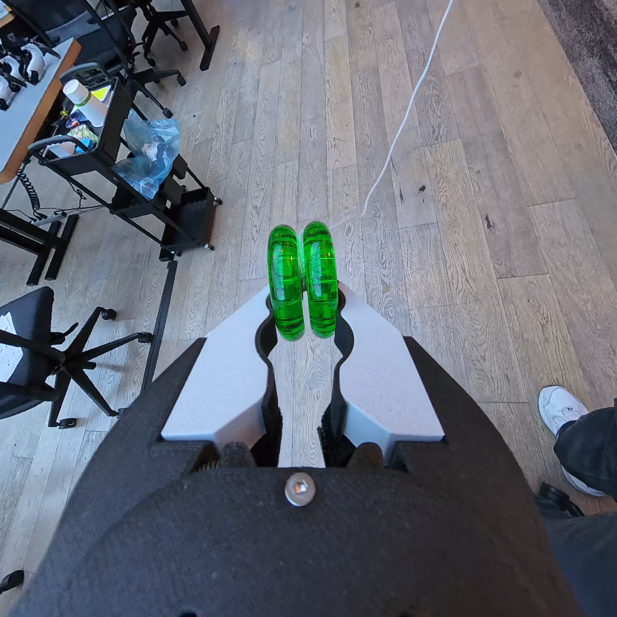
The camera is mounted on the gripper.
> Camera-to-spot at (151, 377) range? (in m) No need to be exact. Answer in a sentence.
It's roughly 1.3 m from the lens.
